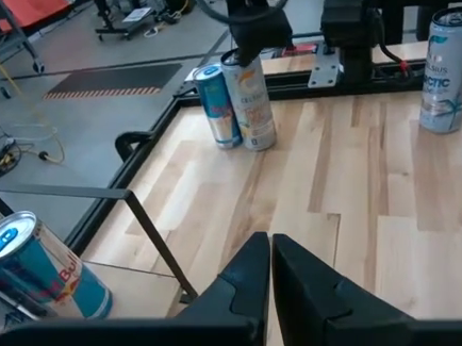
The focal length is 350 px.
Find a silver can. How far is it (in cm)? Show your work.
Position in the image: (246, 83)
Endpoints: (232, 103), (268, 95)
Apparent size = sqrt((268 - 232)**2 + (103 - 95)**2) = 37 px
Physical size ~ 5.4 cm
Depth = focal length * physical size / apparent size = 350 * 5.4 / 37 = 51.1 cm
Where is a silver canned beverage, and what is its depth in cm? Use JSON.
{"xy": [456, 29], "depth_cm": 40.1}
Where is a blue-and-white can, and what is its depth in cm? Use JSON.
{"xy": [23, 251], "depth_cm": 27.9}
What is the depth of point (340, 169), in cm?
49.5
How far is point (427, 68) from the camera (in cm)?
45.4
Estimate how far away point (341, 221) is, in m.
0.429
